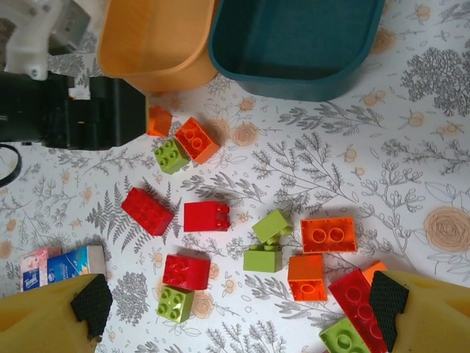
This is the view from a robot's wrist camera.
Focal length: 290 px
(1) In this picture, the dark teal tub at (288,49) is left of the gripper or right?
Solution: right
(2) How much reach is still needed along the approach axis to get level with the red lego at (141,206) (cm)?
Solution: 23.4 cm
(3) How much does the wrist need to advance for the fingertips to be even with the dark teal tub (cm)?
Solution: 30.0 cm
(4) According to the camera on the gripper, do we move up or down to point at the dark teal tub?
Solution: up
(5) Sideways adjustment for the orange brick at (305,281) (cm)?
Solution: 6.2 cm to the right
